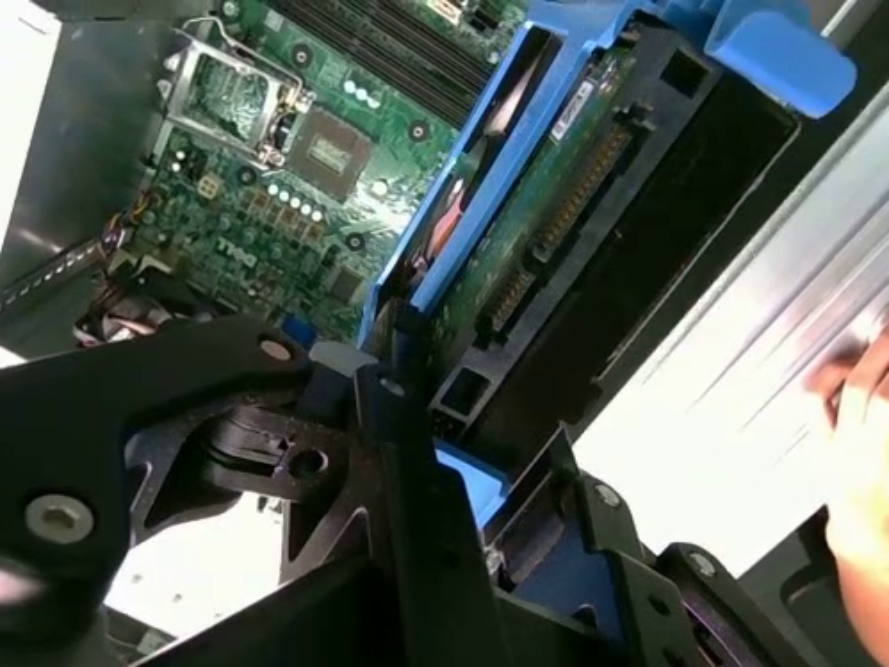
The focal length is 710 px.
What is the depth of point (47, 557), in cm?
6.3
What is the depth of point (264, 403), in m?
0.105
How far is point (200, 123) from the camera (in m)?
0.399
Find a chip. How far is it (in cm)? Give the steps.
Location: (332, 152)
Opposite edges: (298, 137), (360, 171)
Size in pixels = √((360 - 298)² + (171 - 137)²) = 71 px
Physical size ≈ 4.1 cm
Distance from the camera = focal length × physical size / size in pixels = 710 × 4.1 / 71 = 41.0 cm
